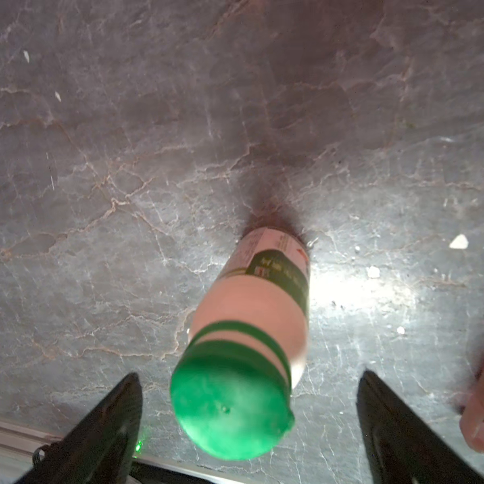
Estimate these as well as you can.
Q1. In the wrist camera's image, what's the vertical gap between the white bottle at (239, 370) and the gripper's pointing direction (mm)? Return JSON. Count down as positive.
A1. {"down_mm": -18}

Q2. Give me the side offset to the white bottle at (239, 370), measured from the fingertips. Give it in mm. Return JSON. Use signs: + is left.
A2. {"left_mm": 1}

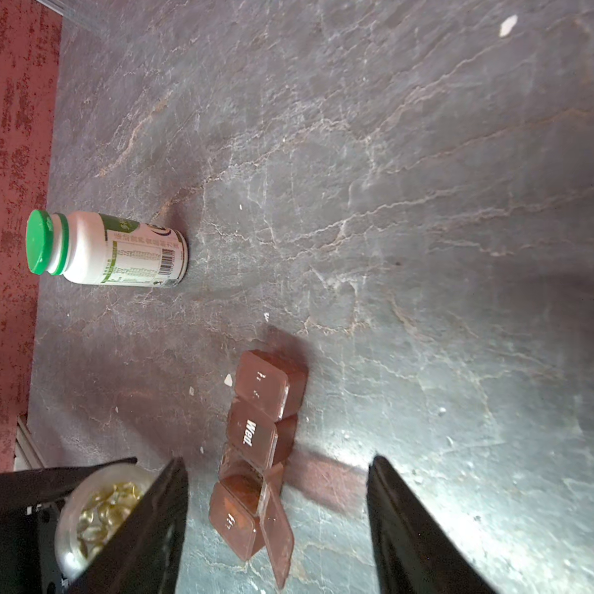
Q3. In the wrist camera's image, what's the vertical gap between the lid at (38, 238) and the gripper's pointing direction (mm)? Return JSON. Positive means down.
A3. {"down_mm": -17}

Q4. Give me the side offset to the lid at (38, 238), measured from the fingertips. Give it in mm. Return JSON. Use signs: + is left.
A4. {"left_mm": 150}

